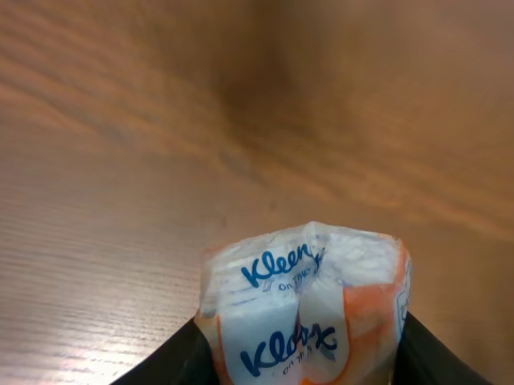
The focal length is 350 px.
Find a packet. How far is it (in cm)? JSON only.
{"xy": [301, 316], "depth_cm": 7.1}
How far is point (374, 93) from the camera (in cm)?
28.9
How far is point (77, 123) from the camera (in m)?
0.217
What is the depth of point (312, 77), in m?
0.269
